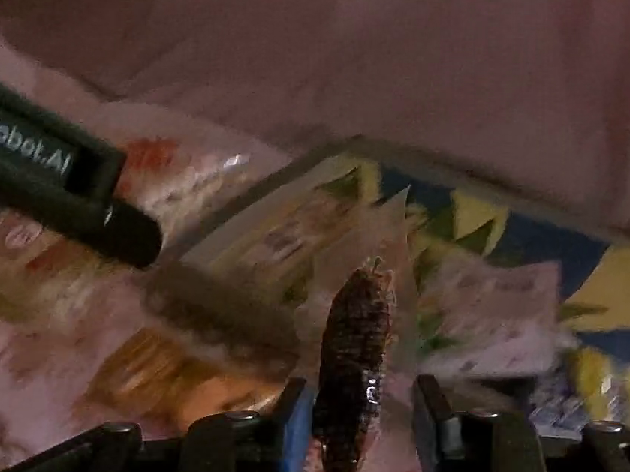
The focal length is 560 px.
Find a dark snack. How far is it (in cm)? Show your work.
Pixel: (345, 407)
Opposite edges: (318, 382), (380, 391)
Apparent span = √((380 - 318)² + (391 - 382)²) = 63 px
Actual span ≈ 1.5 cm
Depth = focal length × actual span / apparent span = 560 × 1.5 / 63 = 13.3 cm
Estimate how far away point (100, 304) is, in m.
0.328
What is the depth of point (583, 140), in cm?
52.2
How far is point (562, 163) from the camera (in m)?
0.530
